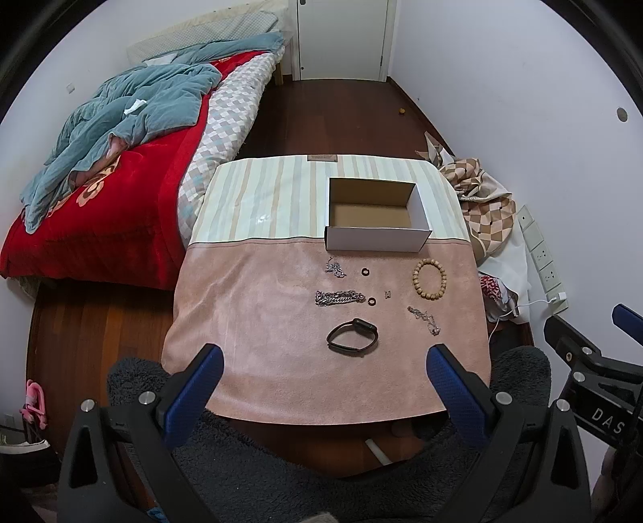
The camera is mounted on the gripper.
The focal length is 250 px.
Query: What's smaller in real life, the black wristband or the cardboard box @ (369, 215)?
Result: The black wristband.
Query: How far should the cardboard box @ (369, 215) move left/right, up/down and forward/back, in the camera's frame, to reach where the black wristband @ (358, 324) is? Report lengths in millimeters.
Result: Left by 40 millimetres, down by 194 millimetres, back by 115 millimetres.
